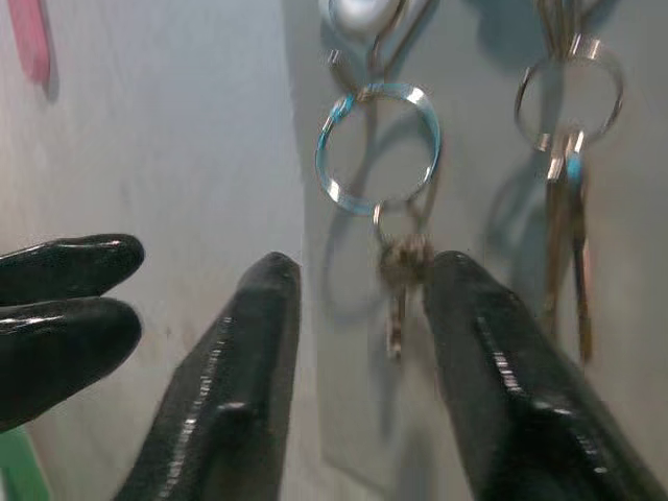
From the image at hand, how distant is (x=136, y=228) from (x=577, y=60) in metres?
0.35

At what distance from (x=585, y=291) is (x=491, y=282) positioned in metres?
0.03

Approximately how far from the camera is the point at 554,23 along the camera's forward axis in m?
0.10

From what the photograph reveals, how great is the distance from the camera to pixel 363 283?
6.43 inches

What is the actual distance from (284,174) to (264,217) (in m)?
0.03

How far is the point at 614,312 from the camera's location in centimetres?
10.0

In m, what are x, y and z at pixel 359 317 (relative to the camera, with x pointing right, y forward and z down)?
(0.011, 0.169, 0.028)

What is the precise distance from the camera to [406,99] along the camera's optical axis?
13.5 cm

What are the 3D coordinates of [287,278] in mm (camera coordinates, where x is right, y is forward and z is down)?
(-9, 85, 6)

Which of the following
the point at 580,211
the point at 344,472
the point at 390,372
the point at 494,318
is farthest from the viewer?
the point at 344,472

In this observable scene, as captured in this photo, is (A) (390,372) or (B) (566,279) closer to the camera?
(B) (566,279)

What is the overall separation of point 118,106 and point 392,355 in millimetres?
311

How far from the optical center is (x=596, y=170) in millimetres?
97

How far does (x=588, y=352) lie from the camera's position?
10.6cm

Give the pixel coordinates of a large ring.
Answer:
(378, 142)

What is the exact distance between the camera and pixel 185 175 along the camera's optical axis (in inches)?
10.71

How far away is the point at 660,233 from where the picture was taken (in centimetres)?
9.1

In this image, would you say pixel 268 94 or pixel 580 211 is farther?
pixel 268 94
